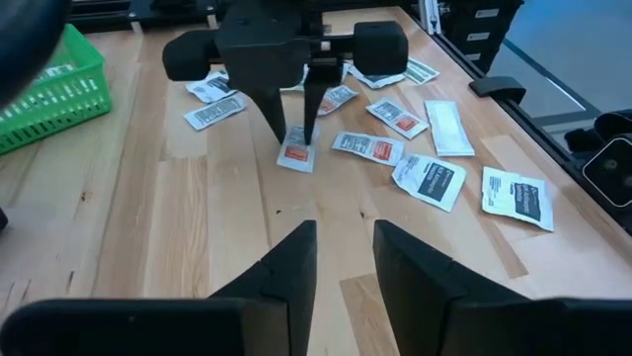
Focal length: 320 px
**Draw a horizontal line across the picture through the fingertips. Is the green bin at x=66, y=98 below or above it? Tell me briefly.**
The green bin at x=66, y=98 appears above the fingertips in the picture.

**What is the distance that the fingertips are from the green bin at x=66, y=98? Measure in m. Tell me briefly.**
It's 0.333m.

